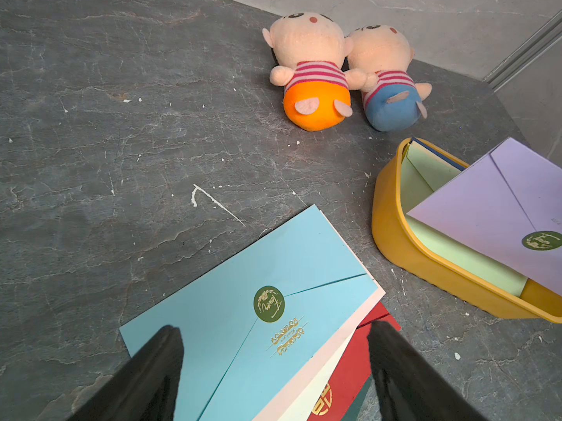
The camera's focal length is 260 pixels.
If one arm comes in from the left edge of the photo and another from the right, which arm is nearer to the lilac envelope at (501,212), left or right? right
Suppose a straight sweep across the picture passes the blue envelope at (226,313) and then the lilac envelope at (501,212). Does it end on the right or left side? right
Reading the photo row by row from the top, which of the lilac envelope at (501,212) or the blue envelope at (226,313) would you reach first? the lilac envelope
